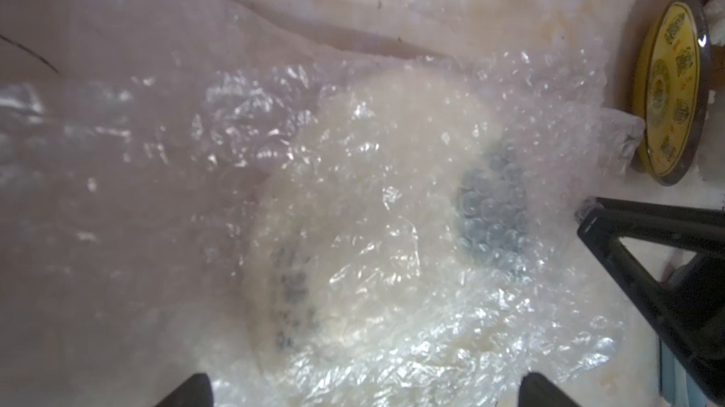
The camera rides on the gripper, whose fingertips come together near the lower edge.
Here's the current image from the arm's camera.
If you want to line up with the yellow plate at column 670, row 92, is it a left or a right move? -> right
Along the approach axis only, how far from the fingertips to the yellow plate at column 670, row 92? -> 24.8 centimeters
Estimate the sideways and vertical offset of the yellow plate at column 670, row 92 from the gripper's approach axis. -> right: 28.6 centimeters, up: 5.0 centimeters
